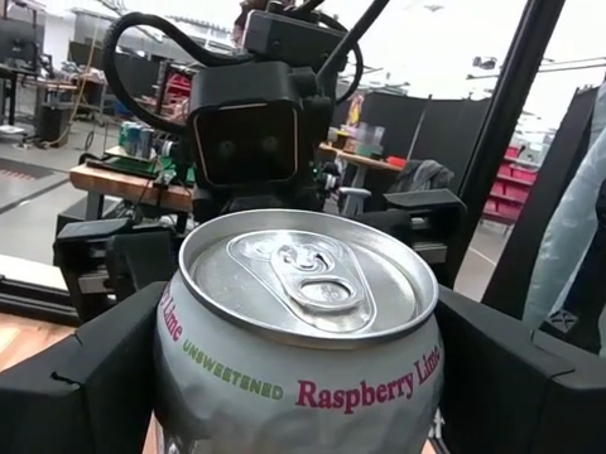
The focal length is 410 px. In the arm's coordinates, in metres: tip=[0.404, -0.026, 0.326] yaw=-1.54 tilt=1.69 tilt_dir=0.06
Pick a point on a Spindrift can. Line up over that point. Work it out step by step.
Spindrift can: pixel (299, 344)
Spot straight below the gripper: (291, 301)
Offset right in the picture ~ -0.003 m
Offset up in the picture ~ -0.037 m
Picture right, in the arm's axes = (cos(yaw), sin(yaw)) = (cos(-1.54), sin(-1.54)) = (0.031, -1.000)
Picture up, in the arm's axes = (-sin(yaw), cos(yaw)) = (1.000, 0.031)
Move = offset right * picture right + offset up * picture up = -0.003 * (0.031, -1.000) + (-0.037) * (1.000, 0.031) = (-0.037, 0.002) m
Target = tip + move = (0.404, -0.026) + (-0.037, 0.002) = (0.367, -0.024) m
Length of the move = sqrt((-0.037)**2 + 0.002**2) = 0.037 m
Already lined up (within 0.02 m)? 0.037 >= 0.02, so no
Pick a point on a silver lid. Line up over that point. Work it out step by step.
Silver lid: pixel (299, 275)
Spot straight below the gripper: (291, 301)
Offset right in the picture ~ -0.004 m
Offset up in the picture ~ -0.018 m (as if seen from straight overhead; perspective puts the point's pixel above the landing spot)
Picture right, in the arm's axes = (cos(yaw), sin(yaw)) = (cos(-1.54), sin(-1.54)) = (0.031, -1.000)
Picture up, in the arm's axes = (-sin(yaw), cos(yaw)) = (1.000, 0.031)
Move = offset right * picture right + offset up * picture up = -0.004 * (0.031, -1.000) + (-0.018) * (1.000, 0.031) = (-0.018, 0.003) m
Target = tip + move = (0.404, -0.026) + (-0.018, 0.003) = (0.386, -0.023) m
Length of the move = sqrt((-0.018)**2 + 0.003**2) = 0.018 m
Already lined up (within 0.02 m)? 0.018 < 0.02, so yes
